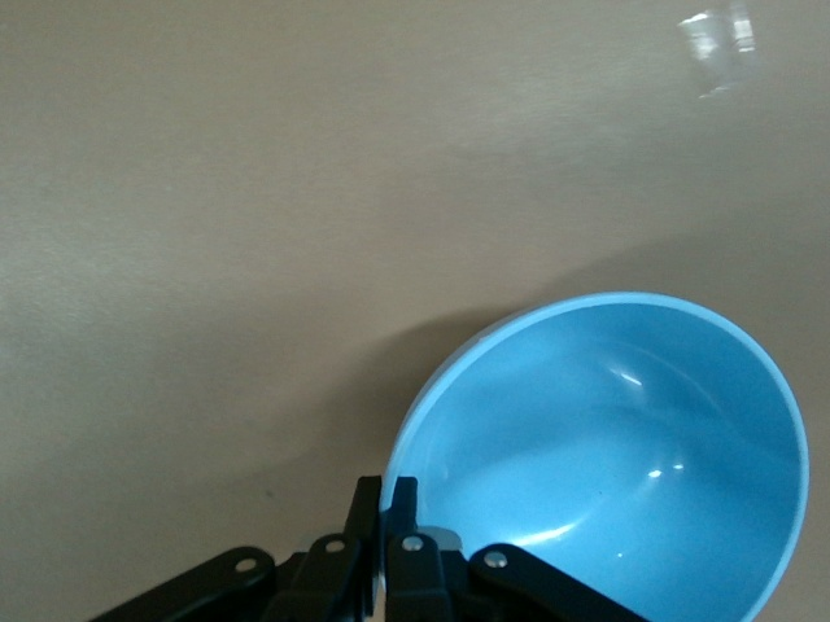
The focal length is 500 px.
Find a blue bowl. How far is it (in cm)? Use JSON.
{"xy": [615, 434], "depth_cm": 18.1}
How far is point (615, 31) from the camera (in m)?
0.190
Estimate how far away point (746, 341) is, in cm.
13.3
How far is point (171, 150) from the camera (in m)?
0.179
